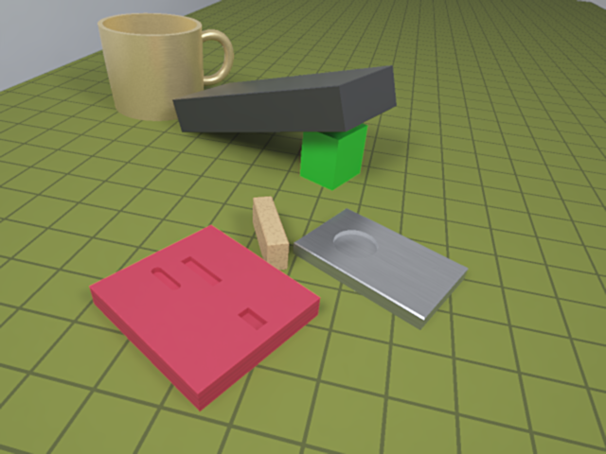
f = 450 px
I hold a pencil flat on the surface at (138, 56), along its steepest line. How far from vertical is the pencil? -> Around 1°
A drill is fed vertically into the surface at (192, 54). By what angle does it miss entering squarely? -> Around 89°
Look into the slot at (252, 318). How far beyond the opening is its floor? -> Around 0.4 centimeters
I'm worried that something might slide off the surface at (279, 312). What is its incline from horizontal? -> Around 0°
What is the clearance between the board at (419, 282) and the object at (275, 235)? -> Around 0.7 centimeters
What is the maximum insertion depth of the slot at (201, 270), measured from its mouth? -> Around 0.4 centimeters
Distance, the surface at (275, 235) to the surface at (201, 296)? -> Around 5.9 centimeters
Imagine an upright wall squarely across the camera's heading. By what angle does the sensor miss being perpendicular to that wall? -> Around 54°
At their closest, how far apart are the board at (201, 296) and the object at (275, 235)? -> Around 0.4 centimeters
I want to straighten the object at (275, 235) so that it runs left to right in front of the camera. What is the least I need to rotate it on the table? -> Around 76°
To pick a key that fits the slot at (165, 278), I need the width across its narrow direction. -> Around 0.6 centimeters
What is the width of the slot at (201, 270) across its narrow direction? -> Around 0.7 centimeters
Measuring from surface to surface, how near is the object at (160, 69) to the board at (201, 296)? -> Around 20.2 centimeters
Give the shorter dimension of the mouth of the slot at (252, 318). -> Around 0.7 centimeters
